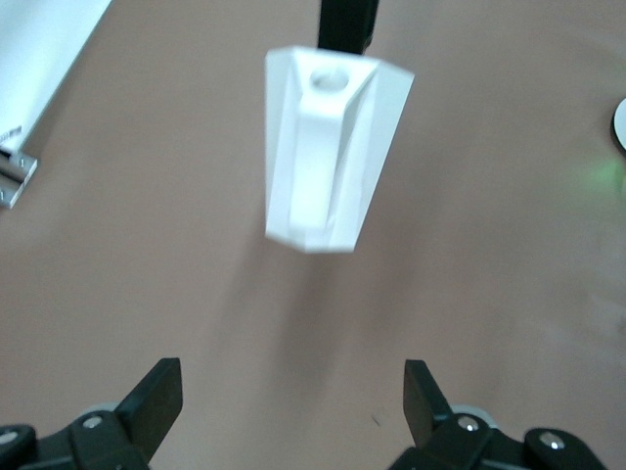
Prompt: please estimate depth for the spot at (248,140)
No need to be exact.
Response: 637 mm.

Prompt: Measure the straight-line distance from the spot at (162,322) to the spot at (248,140). No need to be exact.
Response: 322 mm.

Prompt: If you stretched a string from the spot at (483,206) straight to the spot at (119,194), how long would it be? No need to be exact.
Response: 607 mm.

Prompt: The spot at (162,322) is how far from the camera? No need to be exact.
Response: 571 mm.

Prompt: Which one is deeper in the image, the spot at (494,16) or the spot at (430,450)?
Response: The spot at (494,16).

